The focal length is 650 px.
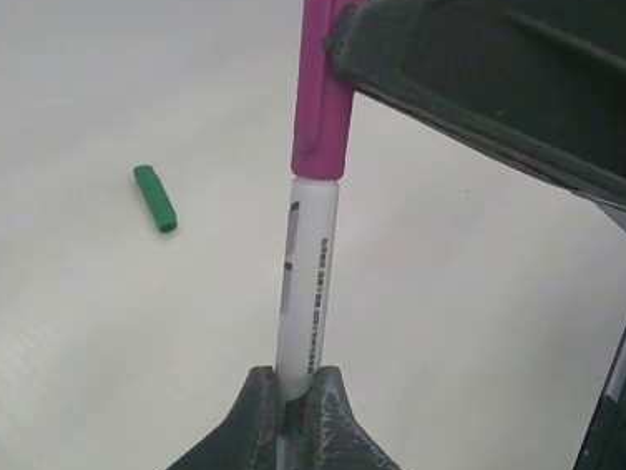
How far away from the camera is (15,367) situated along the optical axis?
28.5 centimetres

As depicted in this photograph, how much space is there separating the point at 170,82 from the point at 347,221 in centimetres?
15.2

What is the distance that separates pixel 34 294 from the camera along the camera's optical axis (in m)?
0.310

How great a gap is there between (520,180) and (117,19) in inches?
14.00

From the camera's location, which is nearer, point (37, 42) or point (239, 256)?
point (239, 256)

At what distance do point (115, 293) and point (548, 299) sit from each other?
12.84 inches

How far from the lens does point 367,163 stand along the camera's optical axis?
0.490 meters

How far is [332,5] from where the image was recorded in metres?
0.119

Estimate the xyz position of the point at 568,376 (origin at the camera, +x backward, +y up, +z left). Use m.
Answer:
(-0.447, -0.100, -0.182)

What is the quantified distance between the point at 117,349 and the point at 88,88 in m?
0.178

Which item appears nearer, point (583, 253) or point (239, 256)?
point (239, 256)

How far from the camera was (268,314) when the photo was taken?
364 millimetres

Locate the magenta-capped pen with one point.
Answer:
(311, 276)

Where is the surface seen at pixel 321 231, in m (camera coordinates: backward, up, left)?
(-0.125, 0.001, -0.002)

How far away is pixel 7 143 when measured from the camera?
1.166 feet

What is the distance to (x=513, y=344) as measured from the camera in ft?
1.452

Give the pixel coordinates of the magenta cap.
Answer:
(321, 127)

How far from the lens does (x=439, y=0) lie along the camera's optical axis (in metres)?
0.121

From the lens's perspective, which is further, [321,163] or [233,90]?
[233,90]
